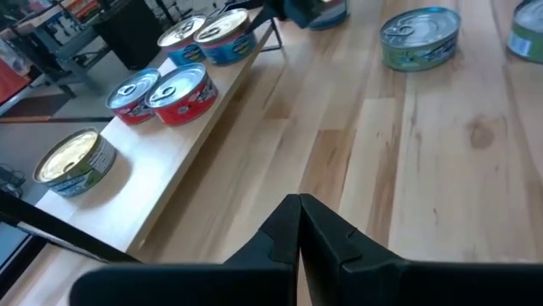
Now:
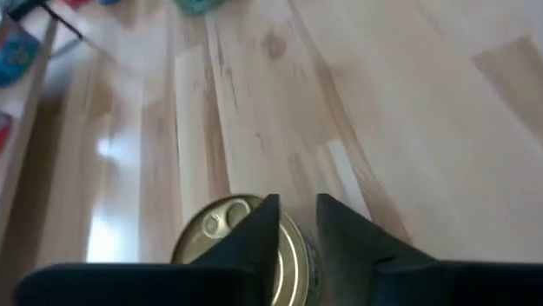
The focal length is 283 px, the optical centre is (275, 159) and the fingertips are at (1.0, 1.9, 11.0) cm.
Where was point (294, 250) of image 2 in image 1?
out of view
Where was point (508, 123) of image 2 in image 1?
out of view
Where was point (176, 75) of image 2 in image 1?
[362, 115]
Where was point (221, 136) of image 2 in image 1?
[393, 192]
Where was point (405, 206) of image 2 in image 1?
out of view
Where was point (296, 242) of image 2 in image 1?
out of view
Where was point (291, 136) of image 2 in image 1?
[473, 229]
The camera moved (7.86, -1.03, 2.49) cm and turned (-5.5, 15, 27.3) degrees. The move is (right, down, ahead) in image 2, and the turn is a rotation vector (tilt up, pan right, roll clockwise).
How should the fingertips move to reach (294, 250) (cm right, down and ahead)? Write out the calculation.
In image 1: out of view, so can't triangulate
Depth by eye ≈ 14.7 cm
Right of the camera = (x - centre x) * depth / focal length = (294 - 275) * 14.7 / 283 = 1.0 cm
Down from the camera = (y - centre y) * depth / focal length = (250 - 159) * 14.7 / 283 = 4.7 cm
From the fingertips = (right, down, depth) - fingertips = (1.0, 4.7, 14.7) - (1.0, 1.9, 11.0) = (0.0, 2.8, 3.7) cm
Would the fingertips close on that exact spot? no
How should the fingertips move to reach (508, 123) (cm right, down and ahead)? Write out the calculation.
In image 1: out of view, so can't triangulate
Depth by eye ≈ 15.6 cm
Right of the camera ≈ 13.1 cm
Down from the camera ≈ -2.0 cm
From the fingertips = (right, down, depth) - fingertips = (13.1, -2.0, 15.6) - (1.0, 1.9, 11.0) = (12.1, -3.9, 4.6) cm
Would the fingertips close on that exact spot? no
